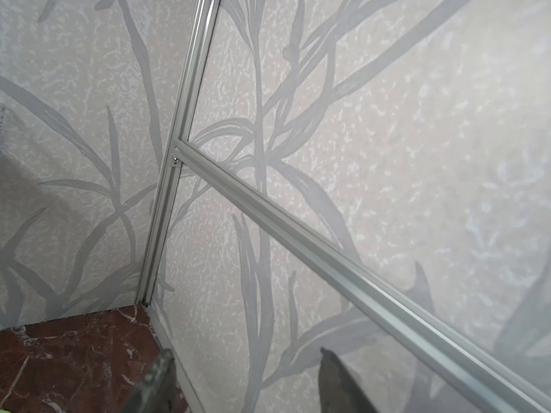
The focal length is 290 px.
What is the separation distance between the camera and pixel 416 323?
275mm

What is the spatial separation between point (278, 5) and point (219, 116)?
200 mm

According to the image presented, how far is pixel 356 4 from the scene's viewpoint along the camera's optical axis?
0.358m

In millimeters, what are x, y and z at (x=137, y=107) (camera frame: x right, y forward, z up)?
(-282, 553, 187)

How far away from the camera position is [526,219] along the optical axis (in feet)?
0.841

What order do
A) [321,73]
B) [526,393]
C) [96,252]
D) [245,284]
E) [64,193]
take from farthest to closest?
[96,252] > [64,193] > [245,284] > [321,73] > [526,393]

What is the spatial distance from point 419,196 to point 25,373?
655 millimetres

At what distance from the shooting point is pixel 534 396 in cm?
23.1

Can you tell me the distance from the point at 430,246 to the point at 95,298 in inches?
27.61

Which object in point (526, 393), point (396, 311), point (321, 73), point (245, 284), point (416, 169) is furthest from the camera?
point (245, 284)

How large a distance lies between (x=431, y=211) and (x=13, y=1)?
0.621 m

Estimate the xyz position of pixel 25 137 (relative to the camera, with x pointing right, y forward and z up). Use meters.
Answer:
(-0.435, 0.453, 0.111)

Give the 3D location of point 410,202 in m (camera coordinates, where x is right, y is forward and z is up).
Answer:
(0.138, 0.315, 0.004)

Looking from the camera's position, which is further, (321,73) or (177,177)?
(177,177)

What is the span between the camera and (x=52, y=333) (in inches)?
21.14

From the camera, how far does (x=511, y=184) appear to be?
0.862 feet

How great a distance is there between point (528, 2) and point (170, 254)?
663 millimetres

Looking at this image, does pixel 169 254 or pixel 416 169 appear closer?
pixel 416 169

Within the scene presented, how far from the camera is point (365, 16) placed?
0.350 meters

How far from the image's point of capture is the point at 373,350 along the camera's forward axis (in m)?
0.339

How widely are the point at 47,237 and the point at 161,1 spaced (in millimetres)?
484

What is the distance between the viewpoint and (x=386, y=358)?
1.079ft

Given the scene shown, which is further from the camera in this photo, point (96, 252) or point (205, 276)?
point (96, 252)
